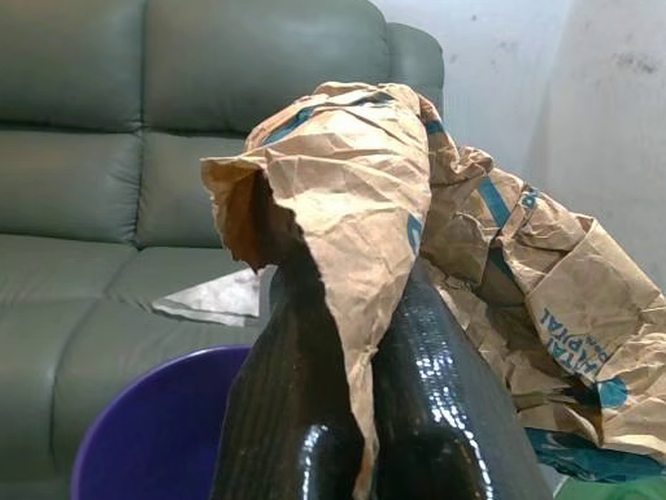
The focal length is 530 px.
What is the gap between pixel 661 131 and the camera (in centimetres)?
107.9

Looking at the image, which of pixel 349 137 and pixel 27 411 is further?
pixel 27 411

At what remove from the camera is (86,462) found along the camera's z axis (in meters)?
0.402

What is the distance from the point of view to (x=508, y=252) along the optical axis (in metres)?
0.121

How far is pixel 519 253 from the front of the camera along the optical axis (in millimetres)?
121

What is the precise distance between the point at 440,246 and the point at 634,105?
1.235 meters

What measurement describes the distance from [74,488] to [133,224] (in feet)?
2.603

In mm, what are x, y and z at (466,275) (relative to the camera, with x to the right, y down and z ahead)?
(31, 6, 126)

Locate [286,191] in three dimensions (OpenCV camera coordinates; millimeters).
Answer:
(-7, -8, 75)

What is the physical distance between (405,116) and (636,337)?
0.221 ft

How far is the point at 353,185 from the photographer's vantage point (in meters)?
0.078

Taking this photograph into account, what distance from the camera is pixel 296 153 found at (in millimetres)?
80

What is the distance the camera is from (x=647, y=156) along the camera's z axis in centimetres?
110.6

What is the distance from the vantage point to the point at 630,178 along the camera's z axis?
1146 mm

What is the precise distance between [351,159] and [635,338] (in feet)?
0.250

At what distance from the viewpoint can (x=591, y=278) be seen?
0.390ft

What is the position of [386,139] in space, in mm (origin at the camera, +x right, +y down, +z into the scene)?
(9, -19, 92)

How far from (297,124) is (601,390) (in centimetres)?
8.0

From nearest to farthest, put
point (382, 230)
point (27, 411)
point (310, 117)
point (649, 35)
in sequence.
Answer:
point (382, 230) → point (310, 117) → point (27, 411) → point (649, 35)

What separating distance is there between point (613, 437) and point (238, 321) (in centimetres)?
80.9

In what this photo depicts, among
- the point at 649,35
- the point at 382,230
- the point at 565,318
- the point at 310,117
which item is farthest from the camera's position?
the point at 649,35

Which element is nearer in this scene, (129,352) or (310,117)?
(310,117)

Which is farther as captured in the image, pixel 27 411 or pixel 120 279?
pixel 120 279
